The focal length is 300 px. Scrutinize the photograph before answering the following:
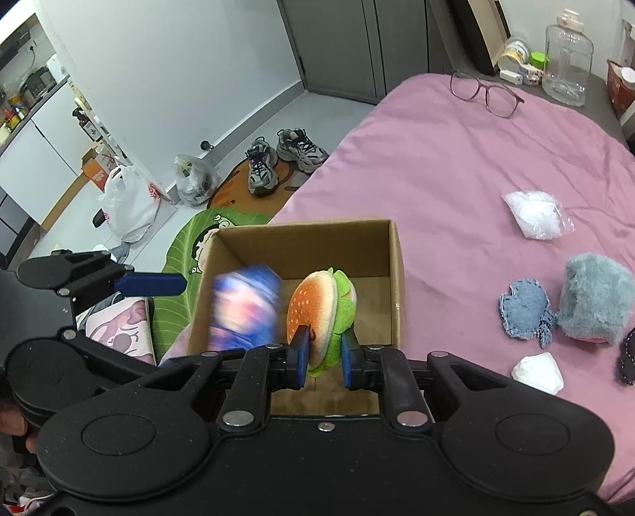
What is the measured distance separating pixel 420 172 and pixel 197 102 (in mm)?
1115

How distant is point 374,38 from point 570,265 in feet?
3.95

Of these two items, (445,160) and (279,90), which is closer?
(445,160)

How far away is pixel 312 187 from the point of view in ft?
1.26

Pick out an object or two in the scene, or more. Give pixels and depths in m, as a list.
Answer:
- white wad [538, 371]: 0.194 m
- plush burger [322, 314]: 0.139 m

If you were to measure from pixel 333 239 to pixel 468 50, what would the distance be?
2.141ft

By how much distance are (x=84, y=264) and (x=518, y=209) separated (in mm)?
403

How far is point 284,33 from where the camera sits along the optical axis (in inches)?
45.39

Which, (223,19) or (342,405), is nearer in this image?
(342,405)

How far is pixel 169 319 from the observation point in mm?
882

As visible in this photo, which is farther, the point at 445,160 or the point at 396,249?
the point at 445,160

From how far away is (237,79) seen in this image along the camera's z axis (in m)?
1.13

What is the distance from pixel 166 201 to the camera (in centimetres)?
120.2

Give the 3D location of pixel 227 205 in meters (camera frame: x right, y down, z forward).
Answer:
(-0.383, -0.218, 1.094)

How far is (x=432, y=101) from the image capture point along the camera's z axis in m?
0.42

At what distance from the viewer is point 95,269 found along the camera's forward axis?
0.16 m

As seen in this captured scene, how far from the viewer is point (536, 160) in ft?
1.06

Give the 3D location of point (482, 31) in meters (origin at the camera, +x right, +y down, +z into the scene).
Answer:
(0.365, -0.538, 0.458)
